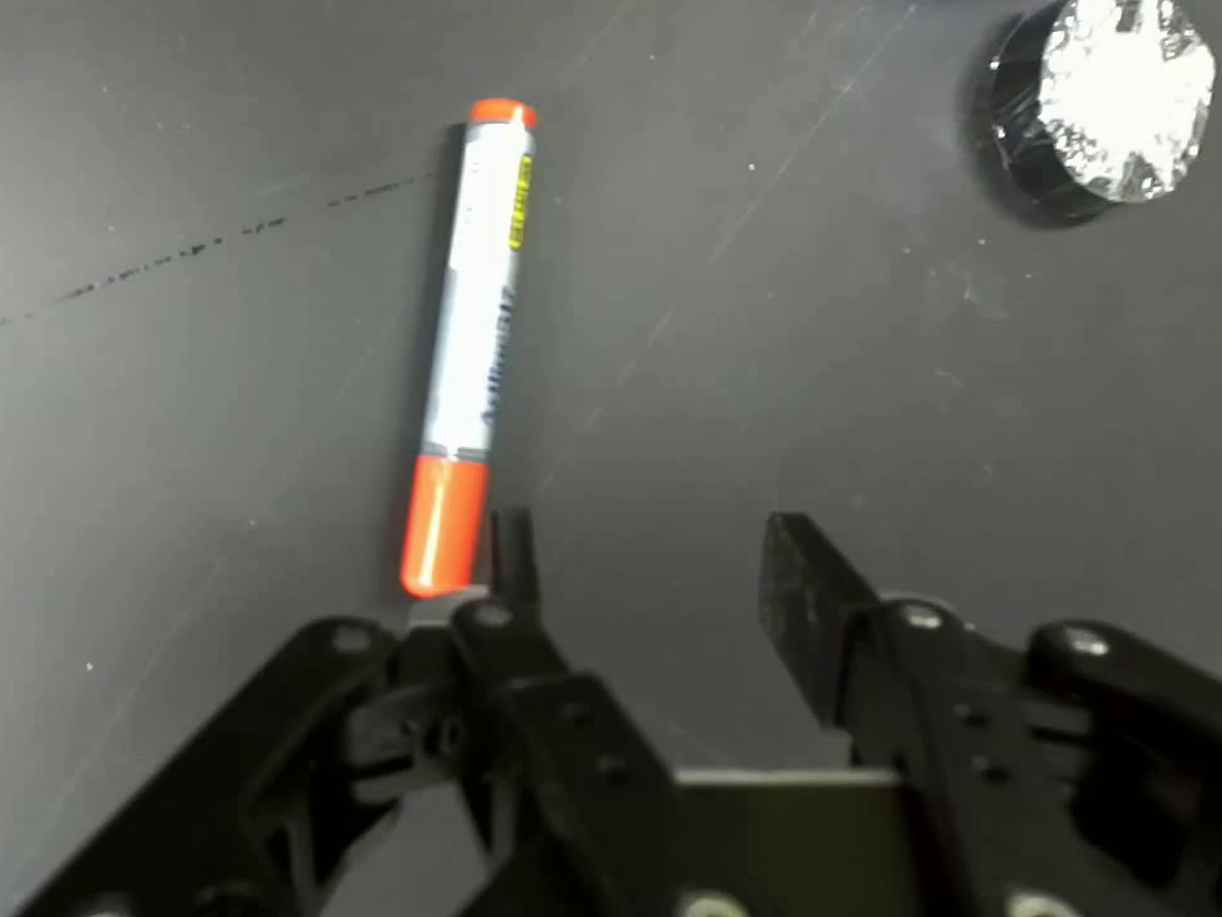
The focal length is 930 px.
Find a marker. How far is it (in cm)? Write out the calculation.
Pixel: (469, 344)
Edge pixels: (432, 344), (502, 354)
Span in pixels = √((502 - 432)² + (354 - 344)²) = 71 px
Actual span ≈ 1.8 cm
Distance = focal length · actual span / span in pixels = 930 · 1.8 / 71 = 23.6 cm
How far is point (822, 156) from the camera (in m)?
0.288
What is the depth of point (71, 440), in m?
0.229
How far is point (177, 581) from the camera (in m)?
0.238
